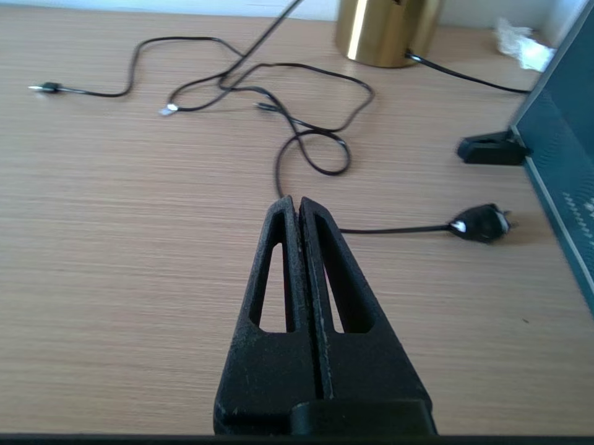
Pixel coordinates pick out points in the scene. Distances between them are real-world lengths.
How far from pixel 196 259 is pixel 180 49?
1.003ft

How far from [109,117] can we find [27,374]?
261 mm

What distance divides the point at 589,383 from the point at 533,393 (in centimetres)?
4.1

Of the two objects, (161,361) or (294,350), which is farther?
(161,361)

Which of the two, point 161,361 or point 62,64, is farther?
point 62,64

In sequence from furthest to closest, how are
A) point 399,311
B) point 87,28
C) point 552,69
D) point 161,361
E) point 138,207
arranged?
point 87,28 → point 552,69 → point 138,207 → point 399,311 → point 161,361

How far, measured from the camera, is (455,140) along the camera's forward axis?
0.42 meters

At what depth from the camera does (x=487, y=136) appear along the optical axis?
0.40 metres

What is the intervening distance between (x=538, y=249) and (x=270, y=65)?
0.34 m

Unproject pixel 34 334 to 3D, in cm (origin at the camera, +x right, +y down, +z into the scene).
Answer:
(-18.1, 7.8, 25.9)

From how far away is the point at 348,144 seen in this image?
1.315 ft

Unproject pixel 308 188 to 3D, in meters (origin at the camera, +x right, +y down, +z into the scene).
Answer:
(0.010, -0.031, 0.363)

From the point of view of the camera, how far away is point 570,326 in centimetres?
30.6

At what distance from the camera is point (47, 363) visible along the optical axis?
0.25 metres

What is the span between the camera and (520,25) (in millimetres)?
557

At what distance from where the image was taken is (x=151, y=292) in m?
0.29

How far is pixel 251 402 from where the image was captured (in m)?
0.07

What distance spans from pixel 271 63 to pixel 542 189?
0.31 metres

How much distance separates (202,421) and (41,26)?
53.6cm

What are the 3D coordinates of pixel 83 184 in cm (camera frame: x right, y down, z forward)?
(-19.1, -3.4, 34.3)

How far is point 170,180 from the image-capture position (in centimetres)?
35.4

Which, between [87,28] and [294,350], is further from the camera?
[87,28]

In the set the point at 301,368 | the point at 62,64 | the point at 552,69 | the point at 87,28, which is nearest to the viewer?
the point at 301,368
